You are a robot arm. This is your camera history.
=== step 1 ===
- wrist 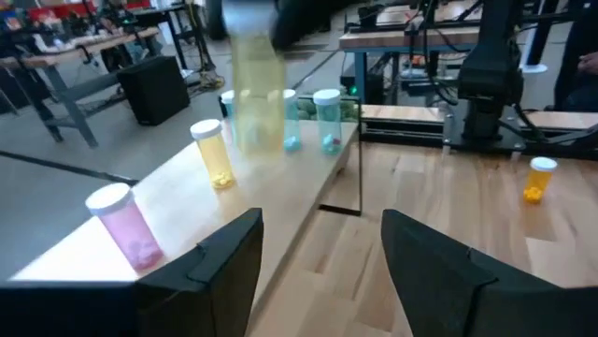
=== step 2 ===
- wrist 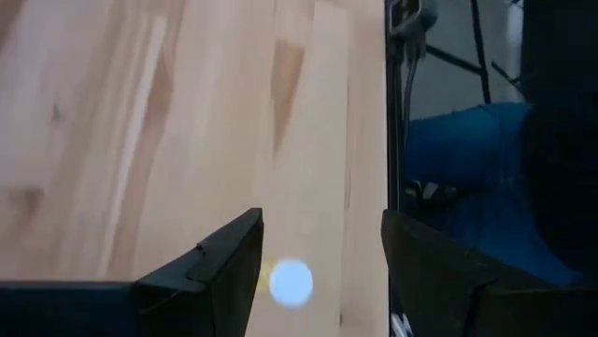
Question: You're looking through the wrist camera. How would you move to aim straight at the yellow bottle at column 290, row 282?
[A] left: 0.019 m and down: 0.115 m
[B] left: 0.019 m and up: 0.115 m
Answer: [A] left: 0.019 m and down: 0.115 m

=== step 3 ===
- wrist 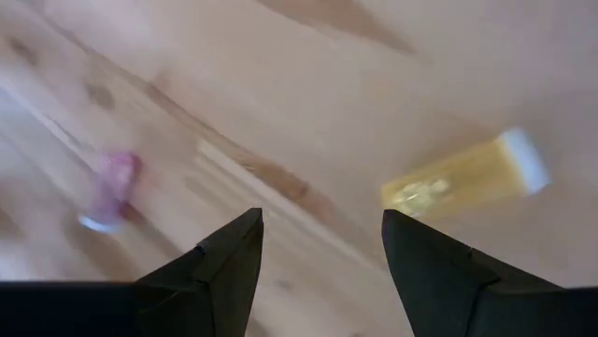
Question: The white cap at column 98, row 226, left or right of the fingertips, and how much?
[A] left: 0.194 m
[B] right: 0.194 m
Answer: [A] left: 0.194 m

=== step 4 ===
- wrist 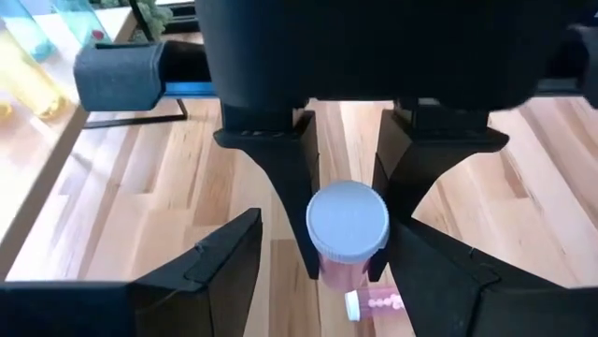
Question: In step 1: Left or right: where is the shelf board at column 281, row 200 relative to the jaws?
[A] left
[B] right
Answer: [A] left

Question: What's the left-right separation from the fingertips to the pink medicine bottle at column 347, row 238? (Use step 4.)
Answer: right: 0.004 m

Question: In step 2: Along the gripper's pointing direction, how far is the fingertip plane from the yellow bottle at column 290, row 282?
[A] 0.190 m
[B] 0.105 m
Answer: [B] 0.105 m

